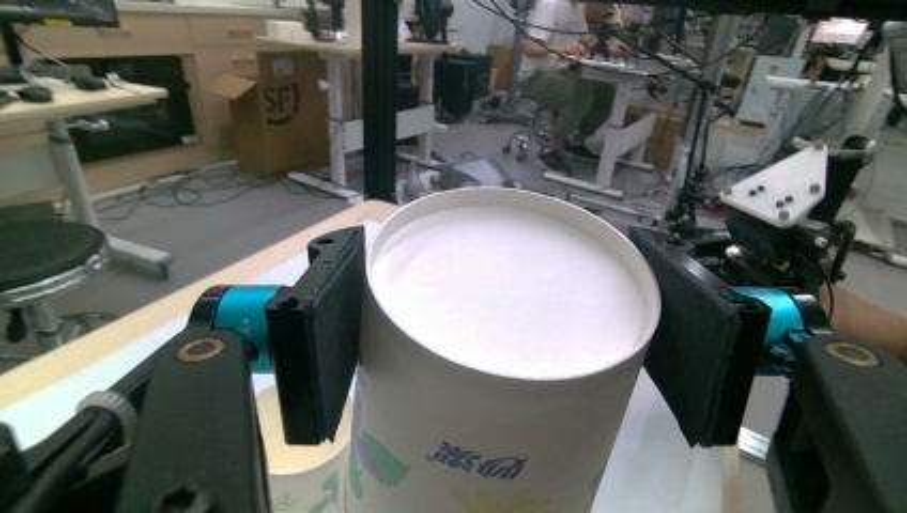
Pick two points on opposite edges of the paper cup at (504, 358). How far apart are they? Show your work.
Actual size ~ 5.0 cm
Edge pixels: (361, 344), (636, 371)
Size in the image = sqrt((636 - 361)**2 + (371 - 344)**2) = 276 px
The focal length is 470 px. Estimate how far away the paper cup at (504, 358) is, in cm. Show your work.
Depth = focal length * actual size / size in the image = 470 * 5.0 / 276 = 8.5 cm
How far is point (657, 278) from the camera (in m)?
0.10
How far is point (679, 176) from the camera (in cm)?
175.6
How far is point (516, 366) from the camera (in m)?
0.08
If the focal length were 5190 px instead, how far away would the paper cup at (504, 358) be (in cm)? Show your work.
Depth = focal length * actual size / size in the image = 5190 * 5.0 / 276 = 94.0 cm
